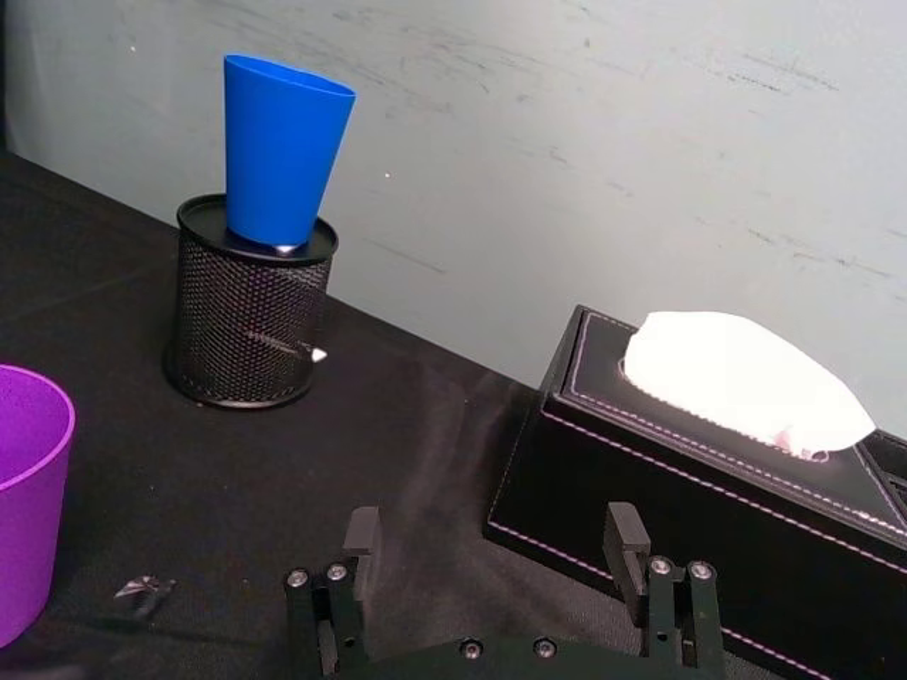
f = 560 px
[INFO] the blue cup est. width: 51 mm
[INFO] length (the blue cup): 93 mm
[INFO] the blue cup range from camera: 252 mm
